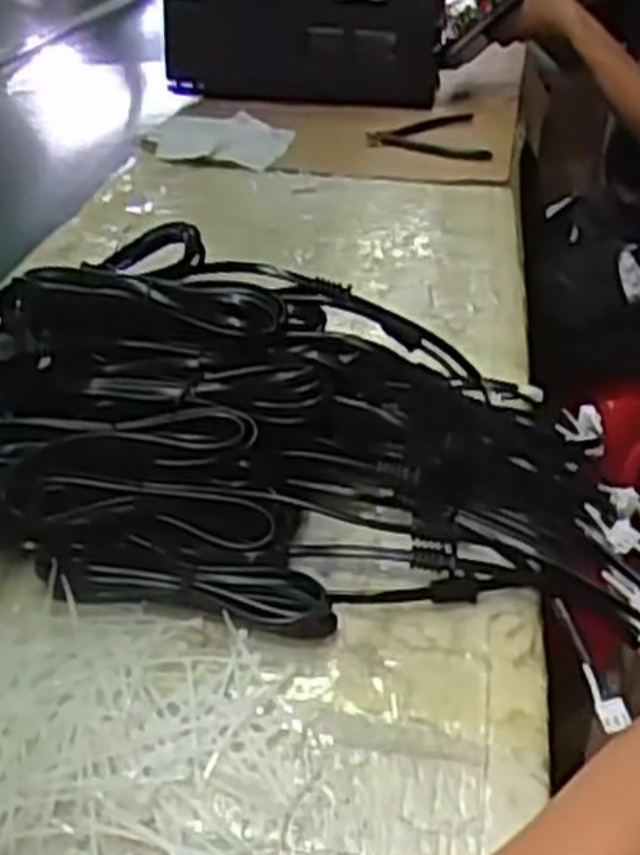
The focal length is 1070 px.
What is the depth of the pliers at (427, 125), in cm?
120.9
